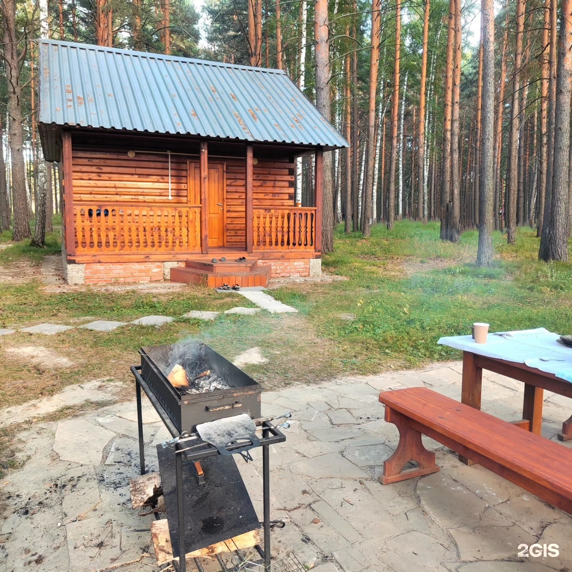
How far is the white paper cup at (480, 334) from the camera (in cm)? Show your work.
Opposite edges: (481, 322), (481, 343)
Actual span ≈ 14.3 cm
Apparent span = 343 − 322 = 21 px
Focal length ≈ 480 px
Depth = focal length × actual span ÷ apparent span = 480 × 14.3 ÷ 21 = 326.9 cm
